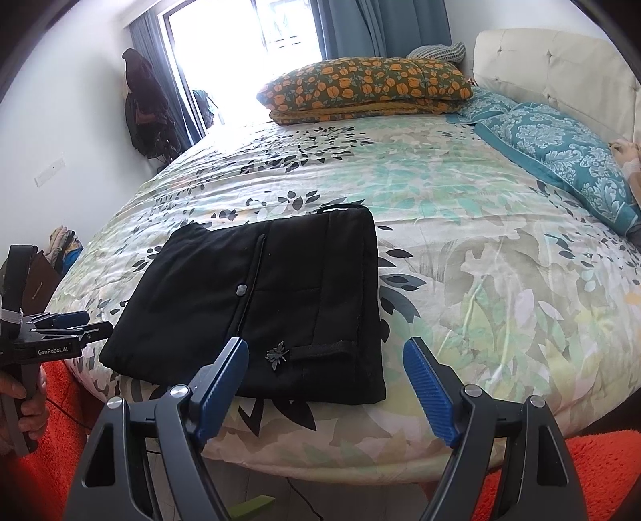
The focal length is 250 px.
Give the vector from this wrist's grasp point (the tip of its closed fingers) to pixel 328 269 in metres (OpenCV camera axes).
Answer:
(0.003, -0.042, 0.075)

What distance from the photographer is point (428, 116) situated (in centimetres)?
82.1

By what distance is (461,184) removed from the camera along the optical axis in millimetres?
394

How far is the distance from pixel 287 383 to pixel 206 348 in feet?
0.25

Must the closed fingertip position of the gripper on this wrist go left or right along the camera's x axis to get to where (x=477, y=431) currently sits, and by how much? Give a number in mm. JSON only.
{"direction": "right", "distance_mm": 44}

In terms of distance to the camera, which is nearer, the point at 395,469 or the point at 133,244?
the point at 395,469

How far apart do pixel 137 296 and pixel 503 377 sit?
1.336ft

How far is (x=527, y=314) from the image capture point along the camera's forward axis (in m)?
0.19

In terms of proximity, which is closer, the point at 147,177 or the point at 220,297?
the point at 220,297

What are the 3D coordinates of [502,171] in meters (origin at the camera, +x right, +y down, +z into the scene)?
(0.411, -0.241, 0.422)

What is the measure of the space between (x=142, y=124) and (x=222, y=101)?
142.5 centimetres

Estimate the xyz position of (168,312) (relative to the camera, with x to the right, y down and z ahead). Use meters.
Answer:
(-0.163, 0.038, 0.218)

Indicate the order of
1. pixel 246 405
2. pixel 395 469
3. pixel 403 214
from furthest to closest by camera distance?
pixel 403 214 > pixel 246 405 > pixel 395 469

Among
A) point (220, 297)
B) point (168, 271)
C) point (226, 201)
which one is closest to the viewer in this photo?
point (220, 297)

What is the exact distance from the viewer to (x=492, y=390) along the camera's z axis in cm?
15.1

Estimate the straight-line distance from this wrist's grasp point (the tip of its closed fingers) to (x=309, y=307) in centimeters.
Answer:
6.4

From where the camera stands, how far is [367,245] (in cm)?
21.2

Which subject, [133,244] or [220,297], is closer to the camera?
[220,297]

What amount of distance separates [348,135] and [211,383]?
868 millimetres

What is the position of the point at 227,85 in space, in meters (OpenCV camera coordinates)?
(-1.309, -2.576, 2.408)

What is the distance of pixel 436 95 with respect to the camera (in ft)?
2.47

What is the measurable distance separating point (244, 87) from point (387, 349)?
141.31 inches

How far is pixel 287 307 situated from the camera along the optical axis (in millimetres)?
195

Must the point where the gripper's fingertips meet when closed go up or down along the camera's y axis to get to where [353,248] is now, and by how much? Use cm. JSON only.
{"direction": "up", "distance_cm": 5.9}

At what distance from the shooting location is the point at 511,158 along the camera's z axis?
477 millimetres

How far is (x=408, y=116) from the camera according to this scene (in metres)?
0.83

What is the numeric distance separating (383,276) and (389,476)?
20.2 cm
